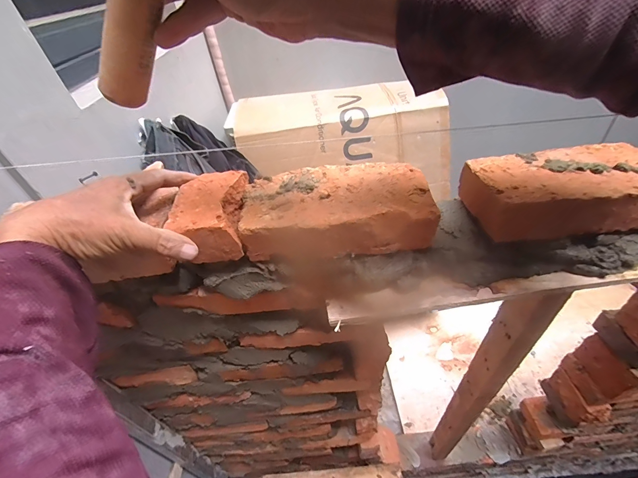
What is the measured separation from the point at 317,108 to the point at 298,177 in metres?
0.83

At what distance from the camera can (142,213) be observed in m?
0.33

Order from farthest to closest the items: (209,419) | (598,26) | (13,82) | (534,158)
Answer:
1. (209,419)
2. (13,82)
3. (534,158)
4. (598,26)

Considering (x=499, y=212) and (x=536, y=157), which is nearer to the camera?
(x=499, y=212)

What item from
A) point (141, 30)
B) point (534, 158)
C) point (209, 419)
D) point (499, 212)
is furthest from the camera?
point (209, 419)

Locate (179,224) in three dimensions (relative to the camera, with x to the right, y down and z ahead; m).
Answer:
(-0.128, -0.014, 0.284)

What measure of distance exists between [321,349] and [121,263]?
0.913 feet

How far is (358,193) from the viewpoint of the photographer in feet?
1.03

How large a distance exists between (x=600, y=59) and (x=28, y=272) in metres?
0.38

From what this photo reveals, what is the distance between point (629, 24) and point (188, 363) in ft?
1.80

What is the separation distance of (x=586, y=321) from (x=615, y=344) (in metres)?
0.88

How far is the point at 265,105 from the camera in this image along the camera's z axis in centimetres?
111.2

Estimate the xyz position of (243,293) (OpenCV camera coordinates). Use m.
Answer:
(-0.083, 0.059, 0.338)

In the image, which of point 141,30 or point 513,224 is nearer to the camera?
point 141,30

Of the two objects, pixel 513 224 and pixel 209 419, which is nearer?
pixel 513 224

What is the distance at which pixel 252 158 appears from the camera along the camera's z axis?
3.477 ft

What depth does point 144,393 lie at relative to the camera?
49.3cm

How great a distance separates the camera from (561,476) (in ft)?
3.66

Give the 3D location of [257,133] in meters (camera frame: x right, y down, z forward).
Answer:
(-0.207, -0.356, 1.032)

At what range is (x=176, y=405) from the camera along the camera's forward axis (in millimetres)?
518

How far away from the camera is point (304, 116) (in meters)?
1.06

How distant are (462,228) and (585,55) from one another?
7.61 inches

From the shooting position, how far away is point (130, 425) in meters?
0.49
